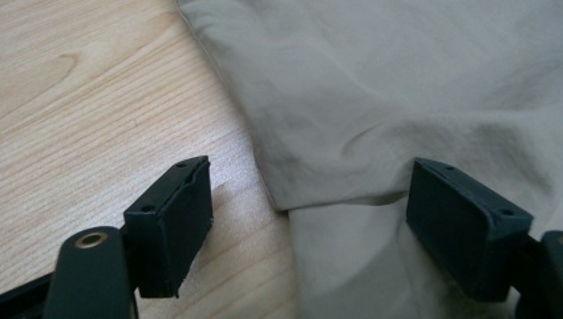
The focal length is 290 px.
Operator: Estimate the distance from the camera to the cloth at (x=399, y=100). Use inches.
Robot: The depth is 4.4 inches.
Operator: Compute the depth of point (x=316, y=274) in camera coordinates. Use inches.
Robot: Maybe 3.4 inches.
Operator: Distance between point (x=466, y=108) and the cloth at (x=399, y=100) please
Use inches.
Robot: The distance is about 1.0 inches.
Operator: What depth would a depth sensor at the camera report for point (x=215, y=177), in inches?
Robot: Roughly 4.3 inches from the viewpoint.
